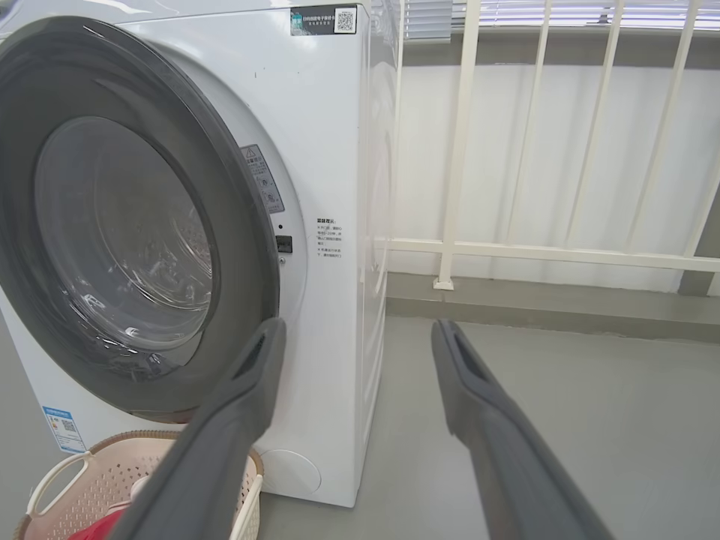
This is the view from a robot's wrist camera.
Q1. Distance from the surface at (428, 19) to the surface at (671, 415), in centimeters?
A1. Approximately 127.6 cm

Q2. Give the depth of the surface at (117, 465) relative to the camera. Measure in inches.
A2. Approximately 22.0 in

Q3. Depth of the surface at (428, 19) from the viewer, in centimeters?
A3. Approximately 119.4 cm

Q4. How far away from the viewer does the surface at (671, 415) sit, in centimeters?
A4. Approximately 83.7 cm

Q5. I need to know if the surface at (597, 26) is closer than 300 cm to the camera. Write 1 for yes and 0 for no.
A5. 1

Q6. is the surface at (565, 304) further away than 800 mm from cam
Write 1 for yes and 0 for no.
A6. 1

